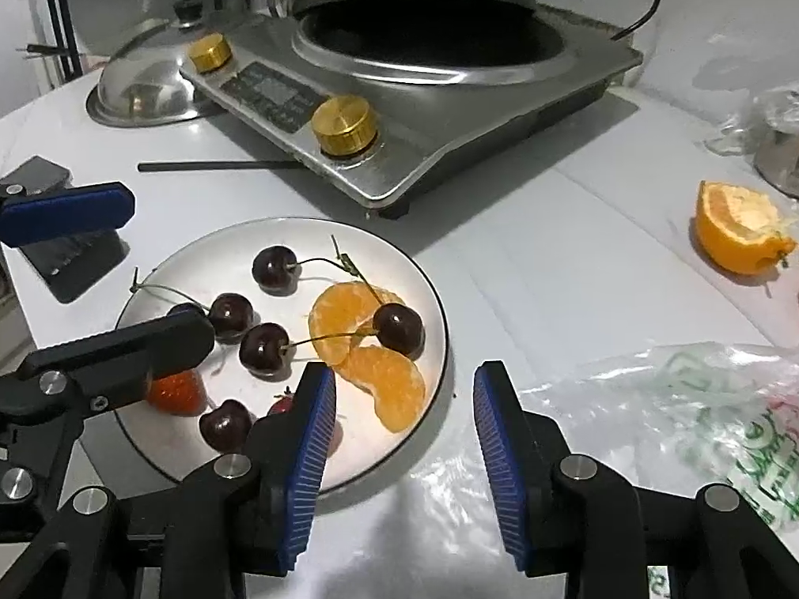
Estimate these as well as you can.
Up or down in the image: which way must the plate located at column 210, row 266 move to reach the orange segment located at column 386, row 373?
down

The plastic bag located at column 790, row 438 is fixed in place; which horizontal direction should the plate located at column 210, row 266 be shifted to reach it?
right

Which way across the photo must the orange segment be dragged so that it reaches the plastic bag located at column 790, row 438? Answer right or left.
right

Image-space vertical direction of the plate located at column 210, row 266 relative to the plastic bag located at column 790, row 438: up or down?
up

